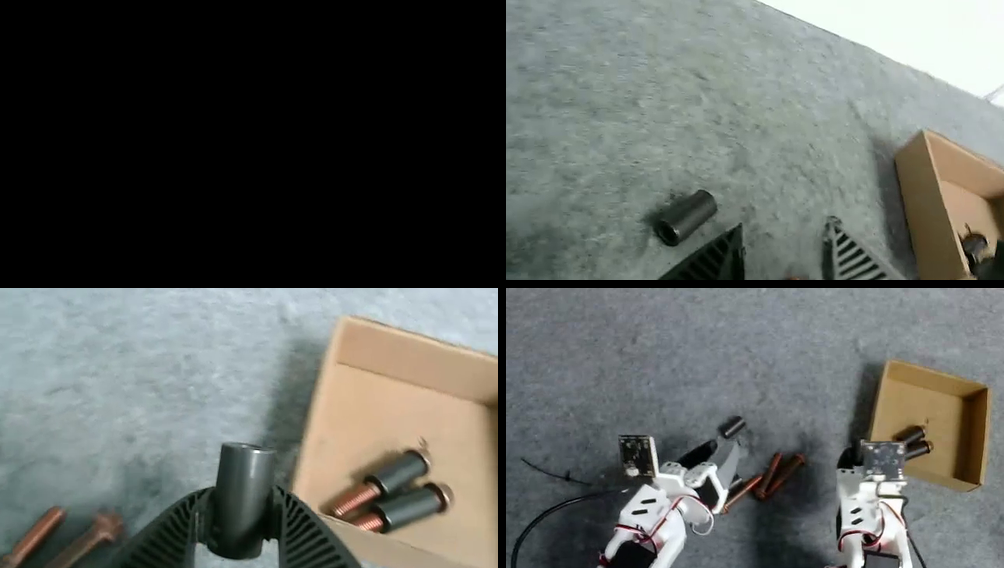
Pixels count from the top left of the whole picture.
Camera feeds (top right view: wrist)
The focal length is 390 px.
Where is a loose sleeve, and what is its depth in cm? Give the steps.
Location: (685, 216)
Opposite edges: (656, 235), (713, 198)
Apparent size = √((713 - 656)² + (235 - 198)²) = 68 px
True size ≈ 3.6 cm
Depth = focal length × true size / apparent size = 390 × 3.6 / 68 = 20.6 cm
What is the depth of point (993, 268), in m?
0.208
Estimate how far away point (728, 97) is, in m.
0.297
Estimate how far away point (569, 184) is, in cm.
19.5
